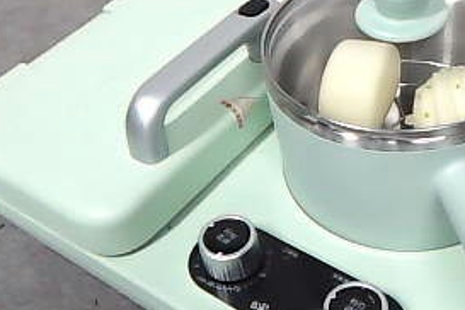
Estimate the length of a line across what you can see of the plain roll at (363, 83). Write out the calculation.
Actual size ≈ 4.5 cm
Endpoints: (320, 76), (398, 89)
Apparent size = √((398 - 320)² + (89 - 76)²) = 79 px
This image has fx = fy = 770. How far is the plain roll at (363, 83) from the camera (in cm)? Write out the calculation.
Distance = focal length × actual size / apparent size = 770 × 4.5 / 79 = 43.9 cm
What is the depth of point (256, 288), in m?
0.42
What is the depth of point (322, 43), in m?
0.46
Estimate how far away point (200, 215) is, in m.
0.46
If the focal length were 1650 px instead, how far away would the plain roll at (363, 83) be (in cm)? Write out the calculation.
Distance = focal length × actual size / apparent size = 1650 × 4.5 / 79 = 94.0 cm
